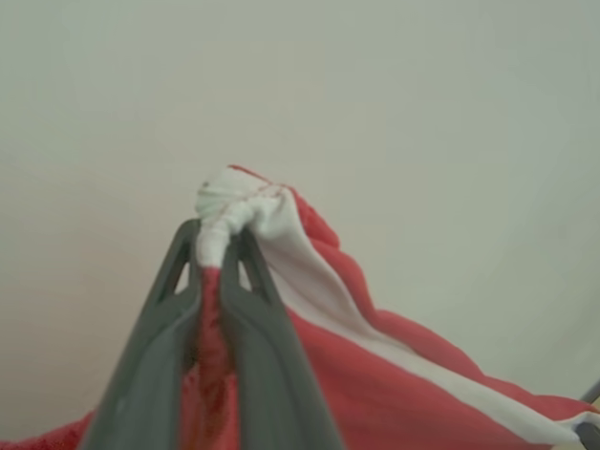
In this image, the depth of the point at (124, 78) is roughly 9.7 in.
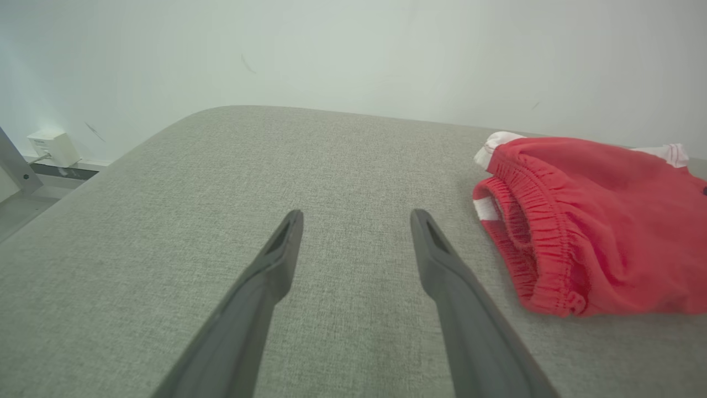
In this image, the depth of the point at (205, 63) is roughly 21.8 in.
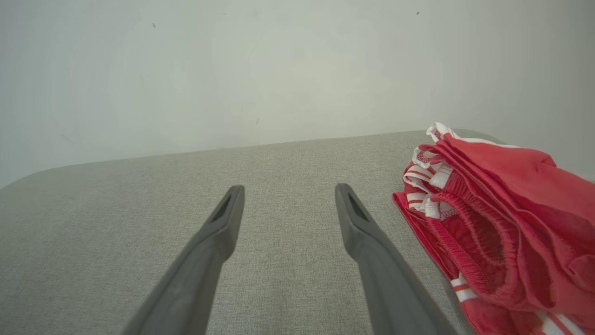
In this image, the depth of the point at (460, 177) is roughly 6.8 in.
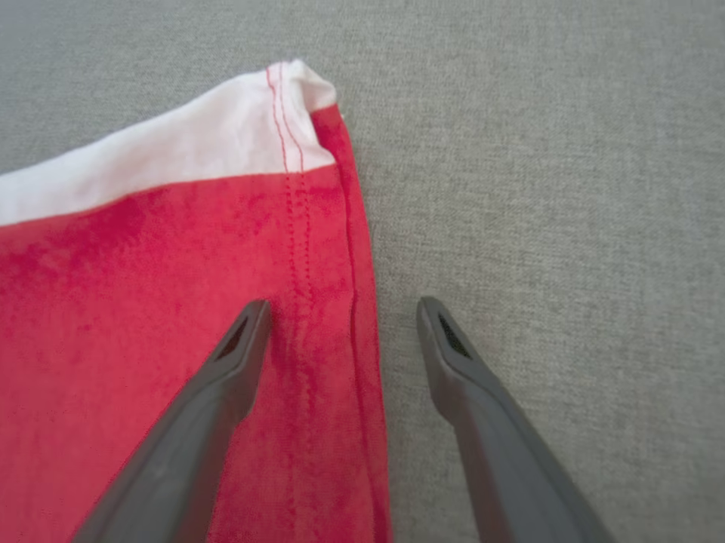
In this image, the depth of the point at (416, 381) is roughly 3.9 in.
